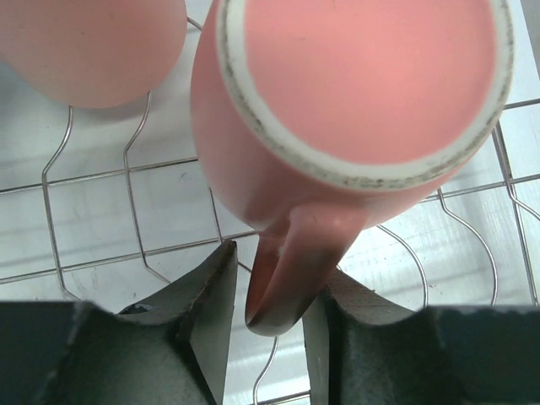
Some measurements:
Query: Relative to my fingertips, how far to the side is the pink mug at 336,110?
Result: right by 1.3 centimetres
